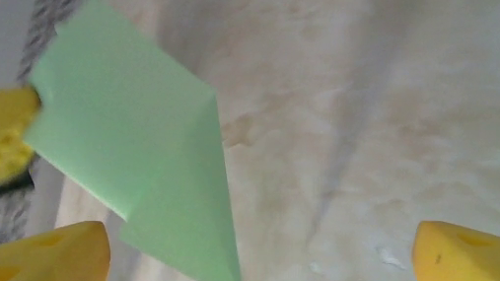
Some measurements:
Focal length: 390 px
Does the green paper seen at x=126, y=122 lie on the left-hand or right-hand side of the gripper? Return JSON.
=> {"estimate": "left"}
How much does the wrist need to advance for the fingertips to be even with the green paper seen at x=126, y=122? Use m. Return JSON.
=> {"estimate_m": 0.119}
